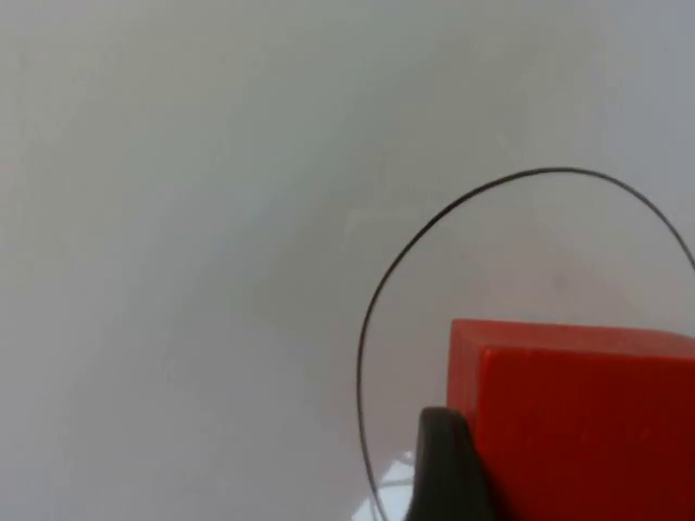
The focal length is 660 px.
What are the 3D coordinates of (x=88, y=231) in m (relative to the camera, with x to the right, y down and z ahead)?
(-0.063, -0.012, 0.163)

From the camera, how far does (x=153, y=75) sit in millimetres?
161

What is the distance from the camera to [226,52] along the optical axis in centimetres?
16.1

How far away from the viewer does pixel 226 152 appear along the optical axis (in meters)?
0.161

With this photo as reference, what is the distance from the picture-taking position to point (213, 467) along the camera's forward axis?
164mm

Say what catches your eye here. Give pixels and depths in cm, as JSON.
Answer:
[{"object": "circle", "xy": [521, 262], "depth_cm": 15.9}, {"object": "red cube", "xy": [586, 424], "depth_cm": 10.4}]

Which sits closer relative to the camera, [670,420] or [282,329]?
[670,420]

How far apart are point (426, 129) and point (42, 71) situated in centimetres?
9.4

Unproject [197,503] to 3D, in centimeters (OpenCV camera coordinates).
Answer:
(-3.7, 5.5, 16.5)

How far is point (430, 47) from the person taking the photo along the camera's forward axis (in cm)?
15.9

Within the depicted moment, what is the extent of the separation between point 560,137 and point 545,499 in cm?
8.9

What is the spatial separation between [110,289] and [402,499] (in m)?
0.088

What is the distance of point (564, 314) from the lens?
159mm

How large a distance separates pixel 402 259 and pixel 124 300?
0.226ft

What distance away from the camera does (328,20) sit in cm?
15.9

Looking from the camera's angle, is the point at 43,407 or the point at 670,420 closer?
the point at 670,420

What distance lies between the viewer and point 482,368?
0.105 metres
